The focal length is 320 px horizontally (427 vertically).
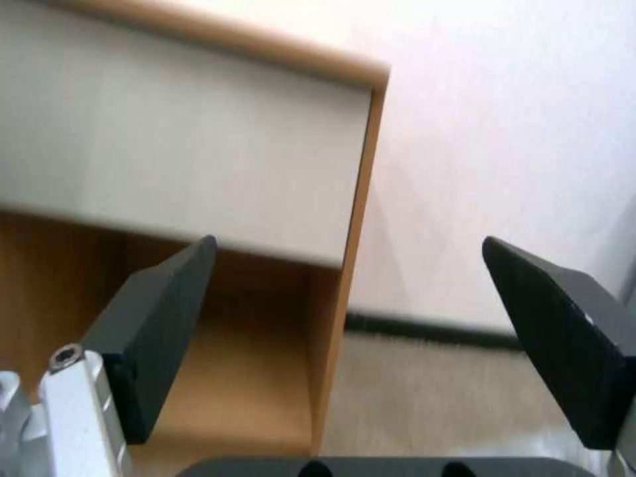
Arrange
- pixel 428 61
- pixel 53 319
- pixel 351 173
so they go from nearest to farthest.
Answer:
pixel 351 173 < pixel 53 319 < pixel 428 61

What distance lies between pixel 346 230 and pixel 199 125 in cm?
17.2

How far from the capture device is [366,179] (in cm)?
34.7

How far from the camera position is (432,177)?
702 mm

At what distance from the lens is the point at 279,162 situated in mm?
329

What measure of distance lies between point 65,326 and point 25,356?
7.6 centimetres

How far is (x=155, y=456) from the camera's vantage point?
0.437m

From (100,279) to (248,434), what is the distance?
343mm

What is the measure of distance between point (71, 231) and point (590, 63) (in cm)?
98.8

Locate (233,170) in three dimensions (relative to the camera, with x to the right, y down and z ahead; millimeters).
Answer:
(-85, -51, 326)

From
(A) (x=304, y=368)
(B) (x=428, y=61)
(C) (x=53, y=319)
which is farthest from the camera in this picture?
(B) (x=428, y=61)

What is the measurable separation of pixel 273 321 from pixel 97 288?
0.311m

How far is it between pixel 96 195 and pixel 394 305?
63.9cm

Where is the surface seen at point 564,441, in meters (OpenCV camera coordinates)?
(0.516, 0.319, 0.668)

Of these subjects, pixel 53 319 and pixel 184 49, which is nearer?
pixel 184 49

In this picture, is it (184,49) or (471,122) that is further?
(471,122)

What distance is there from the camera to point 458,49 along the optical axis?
63.4cm

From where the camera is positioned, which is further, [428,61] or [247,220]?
[428,61]

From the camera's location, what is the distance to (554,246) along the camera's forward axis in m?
0.787

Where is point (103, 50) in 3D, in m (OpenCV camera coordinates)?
(-0.189, -0.124, 0.282)

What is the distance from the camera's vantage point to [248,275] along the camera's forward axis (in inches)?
27.29

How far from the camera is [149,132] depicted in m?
0.306

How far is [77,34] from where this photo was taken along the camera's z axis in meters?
0.276
